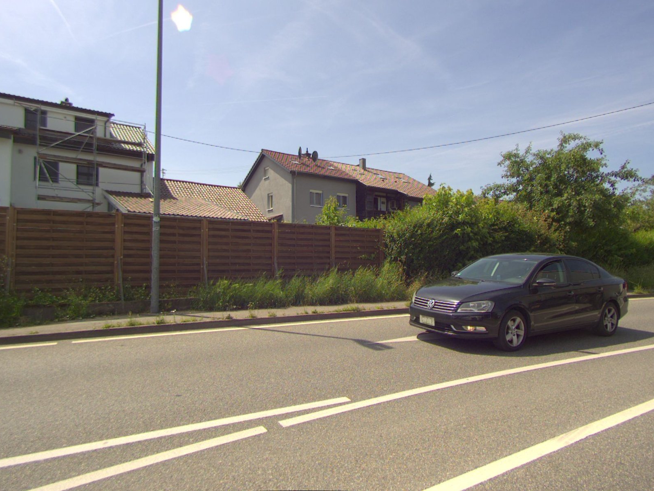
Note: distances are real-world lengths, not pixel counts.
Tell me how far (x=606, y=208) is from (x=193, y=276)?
15857 mm

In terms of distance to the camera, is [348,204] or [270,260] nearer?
[270,260]

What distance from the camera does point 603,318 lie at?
7.67 meters

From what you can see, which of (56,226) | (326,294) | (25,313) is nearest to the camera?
(25,313)

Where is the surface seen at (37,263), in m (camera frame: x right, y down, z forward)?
(-5.66, 0.34, 7.57)

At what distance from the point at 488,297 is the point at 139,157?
901 inches

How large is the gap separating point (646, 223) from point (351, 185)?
20393mm

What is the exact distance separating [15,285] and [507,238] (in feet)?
45.9

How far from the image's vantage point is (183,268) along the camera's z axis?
921 cm

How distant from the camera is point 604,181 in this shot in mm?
16581

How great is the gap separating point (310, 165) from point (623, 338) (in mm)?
28848

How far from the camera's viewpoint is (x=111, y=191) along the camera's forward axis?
21200 millimetres

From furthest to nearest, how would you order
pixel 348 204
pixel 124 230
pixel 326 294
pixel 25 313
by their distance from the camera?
pixel 348 204 → pixel 326 294 → pixel 124 230 → pixel 25 313

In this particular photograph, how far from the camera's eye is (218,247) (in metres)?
9.65

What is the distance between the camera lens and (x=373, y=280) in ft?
36.4

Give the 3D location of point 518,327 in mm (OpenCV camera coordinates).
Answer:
(2934, 1218, 6371)

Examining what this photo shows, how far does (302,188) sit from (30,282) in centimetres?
2587

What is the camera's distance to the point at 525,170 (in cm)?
1833

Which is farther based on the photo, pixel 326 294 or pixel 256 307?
pixel 326 294

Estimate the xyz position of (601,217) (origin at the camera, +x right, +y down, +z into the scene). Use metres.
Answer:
(11.81, -1.16, 18.01)

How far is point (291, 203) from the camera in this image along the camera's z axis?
105ft

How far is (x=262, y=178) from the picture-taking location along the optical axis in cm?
3548

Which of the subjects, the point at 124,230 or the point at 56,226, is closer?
the point at 56,226
